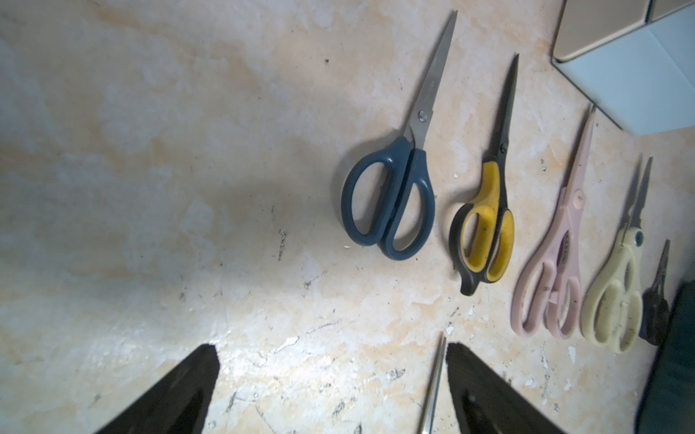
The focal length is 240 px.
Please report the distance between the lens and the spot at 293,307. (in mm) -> about 142 mm
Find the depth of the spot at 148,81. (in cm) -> about 11.5 cm
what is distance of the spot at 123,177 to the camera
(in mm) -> about 113 mm
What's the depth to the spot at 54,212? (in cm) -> about 10.5 cm
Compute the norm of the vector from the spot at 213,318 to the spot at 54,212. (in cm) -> about 8.1 cm
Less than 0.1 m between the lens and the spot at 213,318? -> nope
